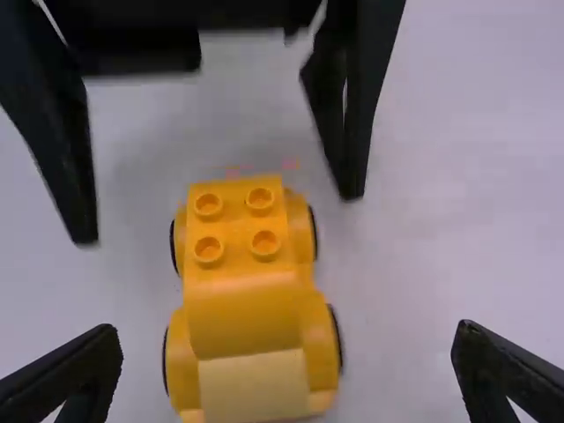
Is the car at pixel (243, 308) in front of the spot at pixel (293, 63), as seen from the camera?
Yep
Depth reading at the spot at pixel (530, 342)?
Around 14.4 centimeters.
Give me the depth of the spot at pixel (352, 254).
Somewhere near 16.9 centimeters.
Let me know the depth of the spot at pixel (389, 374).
Roughly 13.7 centimeters from the viewpoint.
